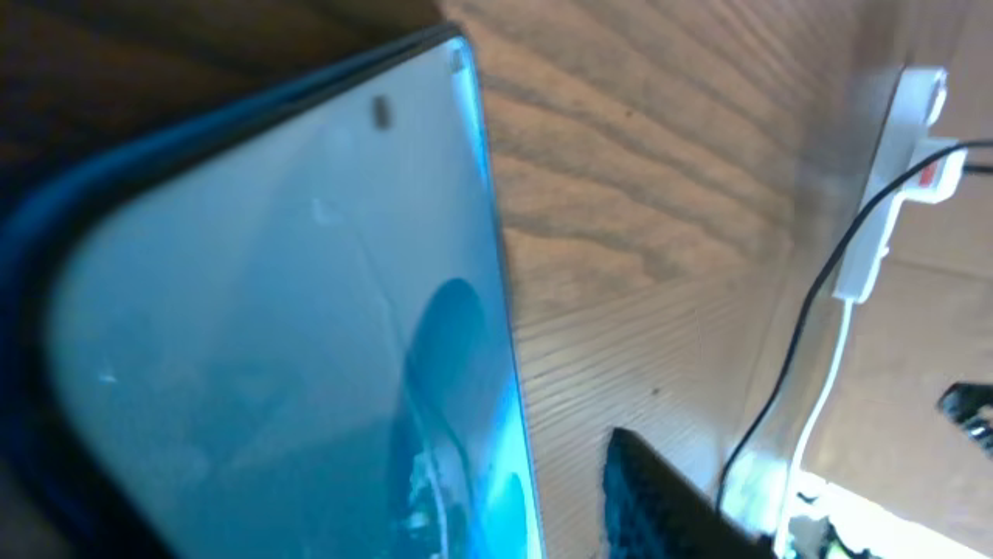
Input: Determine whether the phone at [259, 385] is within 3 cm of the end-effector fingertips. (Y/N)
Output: N
